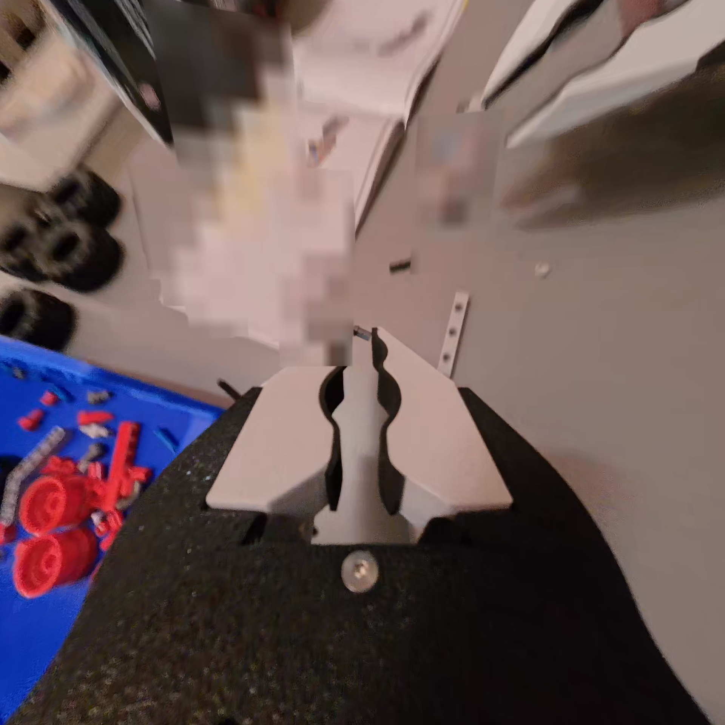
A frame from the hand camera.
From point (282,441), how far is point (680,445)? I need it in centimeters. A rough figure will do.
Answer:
19 cm.
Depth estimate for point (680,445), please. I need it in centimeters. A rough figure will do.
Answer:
15 cm.
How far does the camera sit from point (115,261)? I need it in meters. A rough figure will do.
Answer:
0.25 m.
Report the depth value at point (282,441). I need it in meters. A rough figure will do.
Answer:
0.08 m.
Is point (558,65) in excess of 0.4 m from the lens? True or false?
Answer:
False.
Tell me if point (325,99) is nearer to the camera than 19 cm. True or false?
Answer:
False.
